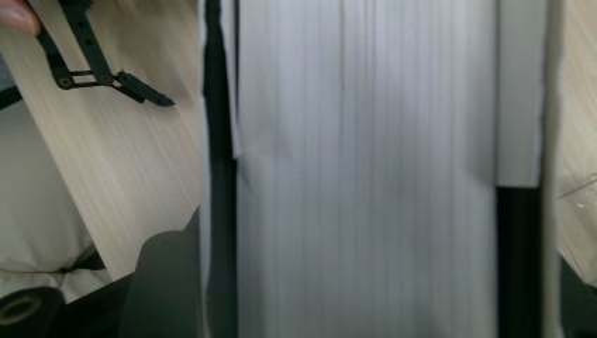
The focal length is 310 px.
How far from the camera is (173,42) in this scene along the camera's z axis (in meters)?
0.252

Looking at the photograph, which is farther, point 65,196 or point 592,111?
point 65,196

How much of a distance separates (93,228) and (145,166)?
0.065 metres

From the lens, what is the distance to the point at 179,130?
24.8 centimetres

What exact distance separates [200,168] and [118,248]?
0.091 m

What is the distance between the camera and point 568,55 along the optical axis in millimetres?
249

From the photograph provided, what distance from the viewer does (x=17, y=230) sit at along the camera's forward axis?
1.036 feet

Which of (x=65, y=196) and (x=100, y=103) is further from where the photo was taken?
(x=65, y=196)

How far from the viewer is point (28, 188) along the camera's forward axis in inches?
12.38

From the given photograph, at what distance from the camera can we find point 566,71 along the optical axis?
24.9 cm

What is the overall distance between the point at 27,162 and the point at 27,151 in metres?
0.012

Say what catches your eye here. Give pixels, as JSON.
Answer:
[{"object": "white pages", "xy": [366, 175]}]

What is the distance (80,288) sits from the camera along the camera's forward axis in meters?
0.345

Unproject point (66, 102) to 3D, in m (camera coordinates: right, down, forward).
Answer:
(-0.189, -0.054, 0.248)

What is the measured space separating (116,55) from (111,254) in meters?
0.162

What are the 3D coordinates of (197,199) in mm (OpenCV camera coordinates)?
(-81, 25, 246)

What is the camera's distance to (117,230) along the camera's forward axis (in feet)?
0.802
